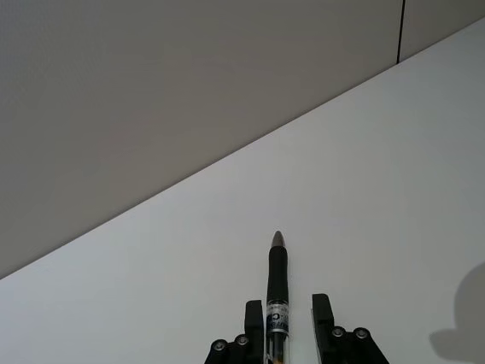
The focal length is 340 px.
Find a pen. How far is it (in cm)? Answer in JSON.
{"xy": [277, 284], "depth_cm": 18.5}
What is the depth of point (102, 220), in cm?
25.1
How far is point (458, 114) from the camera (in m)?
0.32
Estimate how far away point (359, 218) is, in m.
0.23
